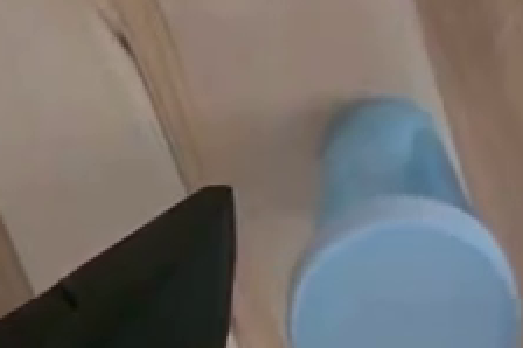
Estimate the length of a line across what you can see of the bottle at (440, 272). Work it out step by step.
Physical size: about 2.4 cm
Edges: (310, 245), (514, 288)
Apparent size = sqrt((514 - 310)^2 + (288 - 245)^2) = 208 px
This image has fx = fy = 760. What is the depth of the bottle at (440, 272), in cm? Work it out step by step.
Distance from the camera = focal length * physical size / apparent size = 760 * 2.4 / 208 = 8.8 cm
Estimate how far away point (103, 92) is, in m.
0.139
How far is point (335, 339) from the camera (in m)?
0.086
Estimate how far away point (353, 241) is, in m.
0.084
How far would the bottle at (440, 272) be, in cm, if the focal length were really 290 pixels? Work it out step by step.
Distance from the camera = focal length * physical size / apparent size = 290 * 2.4 / 208 = 3.3 cm
